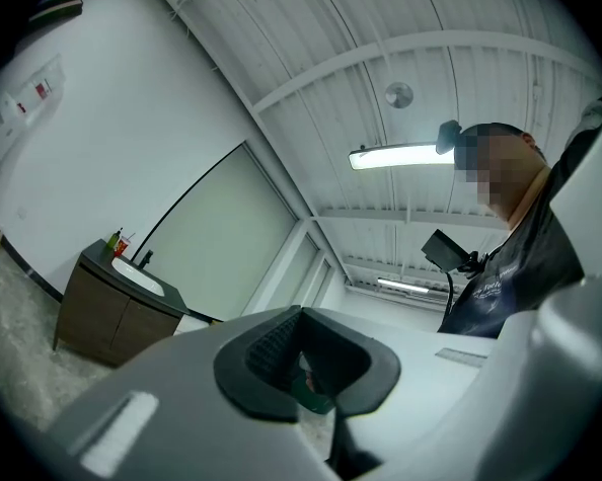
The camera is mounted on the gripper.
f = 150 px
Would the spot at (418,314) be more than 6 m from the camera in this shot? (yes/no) No.
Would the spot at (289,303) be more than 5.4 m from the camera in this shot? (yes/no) No.
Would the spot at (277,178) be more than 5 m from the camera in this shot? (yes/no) No.
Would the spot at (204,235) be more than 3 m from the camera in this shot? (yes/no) No.
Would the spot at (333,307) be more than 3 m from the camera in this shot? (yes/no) Yes.
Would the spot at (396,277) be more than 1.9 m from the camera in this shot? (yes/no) Yes.
